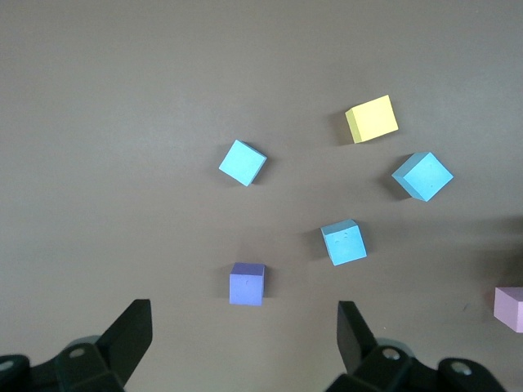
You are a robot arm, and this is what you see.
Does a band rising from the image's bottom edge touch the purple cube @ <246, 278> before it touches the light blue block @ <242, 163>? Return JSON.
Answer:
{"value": "yes"}
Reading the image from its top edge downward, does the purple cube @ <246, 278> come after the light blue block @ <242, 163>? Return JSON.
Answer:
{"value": "yes"}
